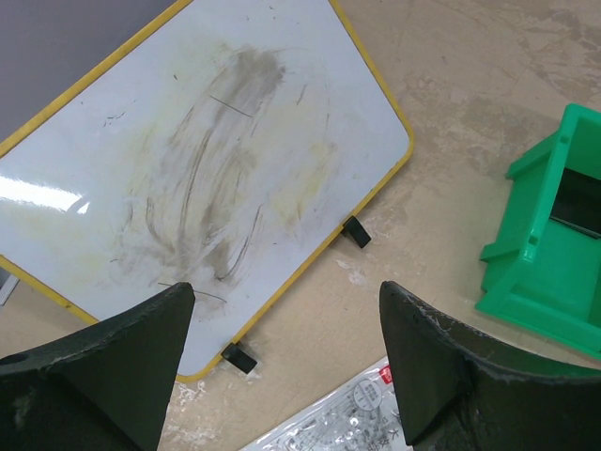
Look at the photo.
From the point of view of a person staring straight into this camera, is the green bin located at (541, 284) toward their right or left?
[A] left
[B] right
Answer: [A]
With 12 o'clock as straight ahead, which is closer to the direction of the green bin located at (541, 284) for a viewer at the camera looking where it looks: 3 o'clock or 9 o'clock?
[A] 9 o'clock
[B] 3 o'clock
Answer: [B]
